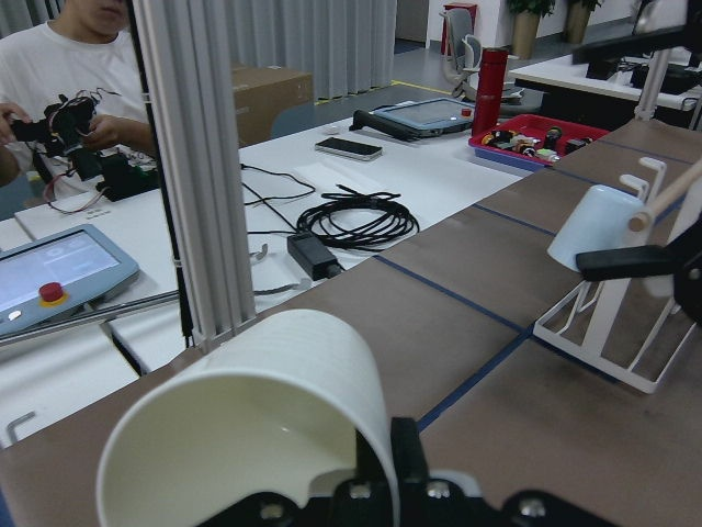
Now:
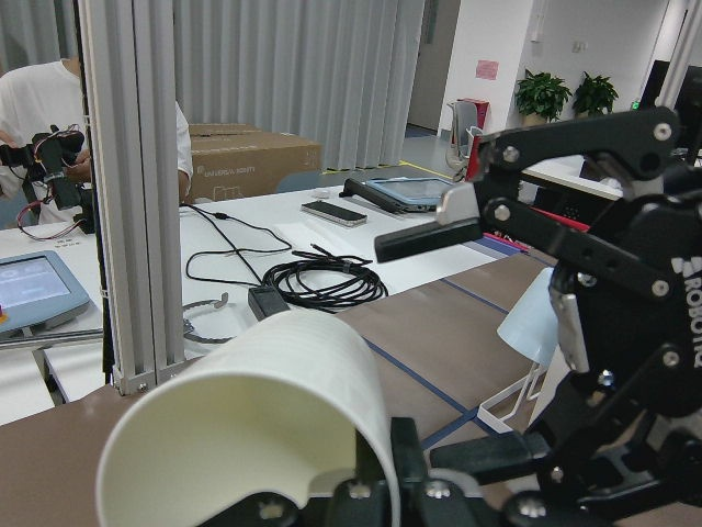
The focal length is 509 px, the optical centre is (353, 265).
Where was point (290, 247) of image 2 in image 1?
[314, 190]
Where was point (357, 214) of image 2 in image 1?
[372, 147]
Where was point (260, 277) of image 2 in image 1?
[293, 224]
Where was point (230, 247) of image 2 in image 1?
[256, 197]
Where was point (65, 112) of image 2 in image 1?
[60, 77]
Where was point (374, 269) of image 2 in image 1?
[402, 202]
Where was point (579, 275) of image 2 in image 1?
moved
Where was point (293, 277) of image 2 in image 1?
[325, 219]
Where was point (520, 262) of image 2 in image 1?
[548, 178]
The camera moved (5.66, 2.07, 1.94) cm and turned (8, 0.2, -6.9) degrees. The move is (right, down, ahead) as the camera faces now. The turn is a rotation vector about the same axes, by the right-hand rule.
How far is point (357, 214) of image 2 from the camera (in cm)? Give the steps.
Same point in image 1: (372, 147)
Lens distortion: small
Without the rotation = (372, 147) rotated by (-8, -0.2, 6.9) degrees = (379, 223)
Parallax in x = 379 - 357 = 22 px
Pixels from centre = 379 - 353 = 26 px
Depth = (focal length × move right - pixels from centre × move ahead) / parallax = (509 × 5.66 - 26 × 1.94) / 22 = (2880.94 - 50.44) / 22 = 2830.5 / 22 = 128.7 cm
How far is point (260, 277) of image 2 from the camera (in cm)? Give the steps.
Same point in image 1: (293, 224)
Lens distortion: small
Without the rotation = (293, 224) rotated by (-8, -0.2, 6.9) degrees = (292, 288)
Parallax in x = 292 - 260 = 32 px
Pixels from centre = 292 - 353 = -61 px
Depth = (focal length × move right - pixels from centre × move ahead) / parallax = (509 × 5.66 - (-61) × 1.94) / 32 = (2880.94 - (-118.34)) / 32 = 2999.28 / 32 = 93.7 cm
